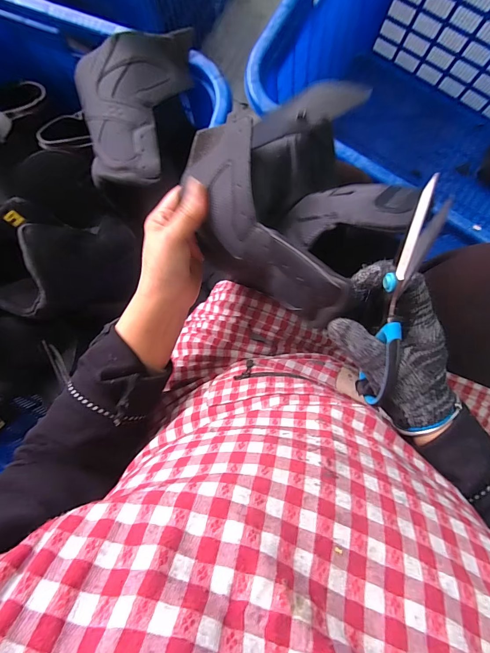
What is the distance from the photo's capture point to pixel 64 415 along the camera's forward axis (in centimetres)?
32.1

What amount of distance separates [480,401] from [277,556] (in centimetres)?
35.7

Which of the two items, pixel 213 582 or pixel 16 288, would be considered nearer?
pixel 213 582

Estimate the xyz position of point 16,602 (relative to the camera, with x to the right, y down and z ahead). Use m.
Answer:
(-0.089, 0.108, 0.130)

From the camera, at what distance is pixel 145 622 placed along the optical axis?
123 millimetres

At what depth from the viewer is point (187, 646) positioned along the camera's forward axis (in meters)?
0.117

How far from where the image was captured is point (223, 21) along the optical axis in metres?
0.885

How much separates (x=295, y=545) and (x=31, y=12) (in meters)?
0.778

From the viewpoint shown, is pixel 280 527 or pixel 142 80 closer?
pixel 280 527

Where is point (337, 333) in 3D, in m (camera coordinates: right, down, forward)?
(0.074, 0.006, 0.264)

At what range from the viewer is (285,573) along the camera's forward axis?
14.7 centimetres

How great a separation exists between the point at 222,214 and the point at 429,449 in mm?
279

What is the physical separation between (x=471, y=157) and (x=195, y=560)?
1.049m

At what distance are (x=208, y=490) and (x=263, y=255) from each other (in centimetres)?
19.9

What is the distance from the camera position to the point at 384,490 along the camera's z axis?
0.198 metres

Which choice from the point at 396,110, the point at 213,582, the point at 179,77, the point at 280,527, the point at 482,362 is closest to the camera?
the point at 213,582

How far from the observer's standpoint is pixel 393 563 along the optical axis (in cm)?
16.4

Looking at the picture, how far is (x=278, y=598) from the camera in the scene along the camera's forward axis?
138 millimetres

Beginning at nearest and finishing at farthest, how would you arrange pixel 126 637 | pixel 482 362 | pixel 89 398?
pixel 126 637 < pixel 89 398 < pixel 482 362

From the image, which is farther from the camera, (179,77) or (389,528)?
(179,77)

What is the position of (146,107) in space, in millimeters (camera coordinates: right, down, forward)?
(-135, -300, 454)

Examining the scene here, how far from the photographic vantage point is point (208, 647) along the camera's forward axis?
0.391 ft

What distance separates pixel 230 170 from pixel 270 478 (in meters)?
0.252
